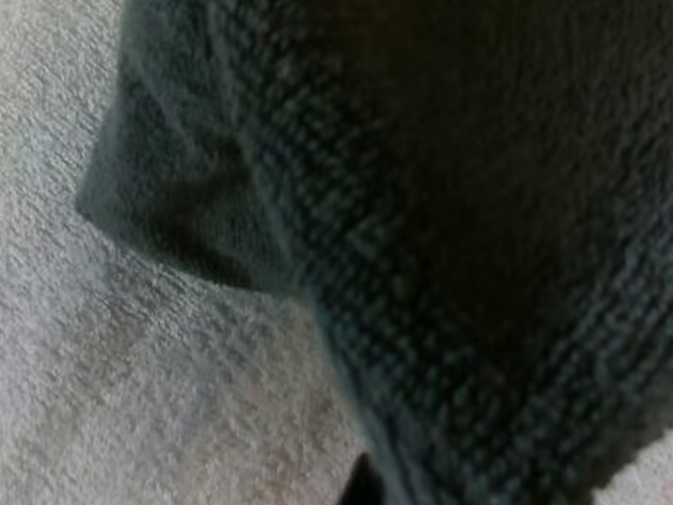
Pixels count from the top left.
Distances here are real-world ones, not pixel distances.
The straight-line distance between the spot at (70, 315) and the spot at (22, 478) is 3 in.
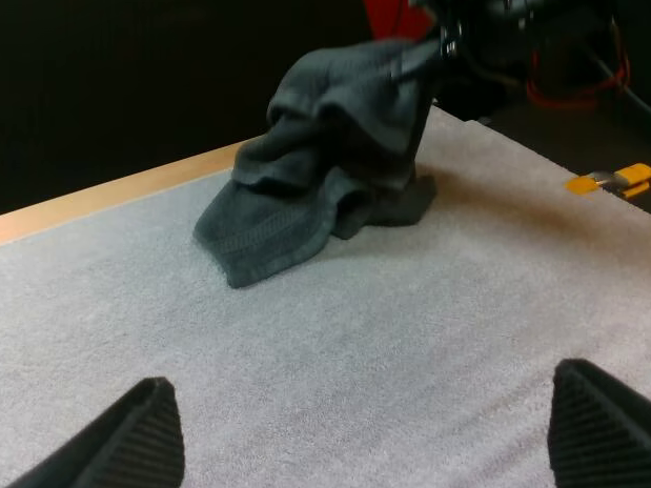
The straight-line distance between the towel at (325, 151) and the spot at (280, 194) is 3 in.
